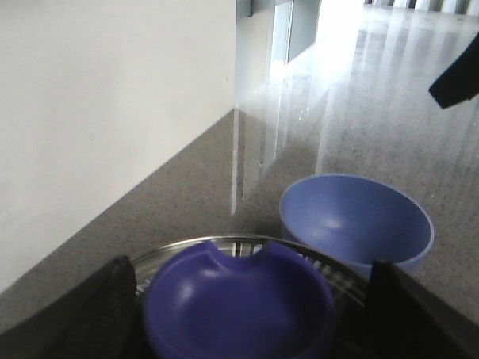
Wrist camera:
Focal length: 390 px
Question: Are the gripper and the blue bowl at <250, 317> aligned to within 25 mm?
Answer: Yes

